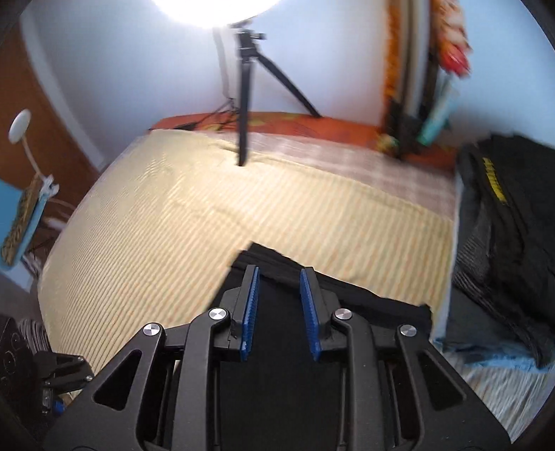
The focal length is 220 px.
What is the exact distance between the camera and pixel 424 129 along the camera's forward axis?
0.215 m

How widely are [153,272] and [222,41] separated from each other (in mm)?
423

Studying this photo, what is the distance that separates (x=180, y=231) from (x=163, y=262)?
47 mm

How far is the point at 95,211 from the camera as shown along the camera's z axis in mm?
368

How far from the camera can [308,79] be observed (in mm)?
319

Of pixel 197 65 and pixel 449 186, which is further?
pixel 197 65

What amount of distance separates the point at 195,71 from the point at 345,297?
537 millimetres

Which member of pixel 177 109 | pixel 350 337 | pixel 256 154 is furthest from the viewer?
pixel 177 109

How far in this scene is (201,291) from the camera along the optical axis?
21.8cm

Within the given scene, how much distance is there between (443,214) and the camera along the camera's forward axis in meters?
0.197

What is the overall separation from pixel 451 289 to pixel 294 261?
16.2cm

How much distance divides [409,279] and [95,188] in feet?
2.195

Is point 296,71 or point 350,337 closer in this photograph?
point 350,337

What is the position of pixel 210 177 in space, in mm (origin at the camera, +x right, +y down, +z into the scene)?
(-96, -68, 299)

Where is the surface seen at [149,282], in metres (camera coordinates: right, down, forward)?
(-0.166, 0.075, 0.241)

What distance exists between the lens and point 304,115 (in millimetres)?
358

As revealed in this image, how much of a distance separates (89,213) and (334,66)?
0.605 m

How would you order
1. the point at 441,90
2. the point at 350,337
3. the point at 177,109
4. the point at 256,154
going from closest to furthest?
the point at 350,337, the point at 441,90, the point at 256,154, the point at 177,109

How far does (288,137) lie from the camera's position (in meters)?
0.318

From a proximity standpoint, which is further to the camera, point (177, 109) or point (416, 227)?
point (177, 109)

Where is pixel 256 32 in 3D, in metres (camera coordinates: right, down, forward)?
(-0.032, -0.304, 0.241)

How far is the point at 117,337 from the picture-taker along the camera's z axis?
20.9cm

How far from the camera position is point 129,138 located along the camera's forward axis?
2.672 ft
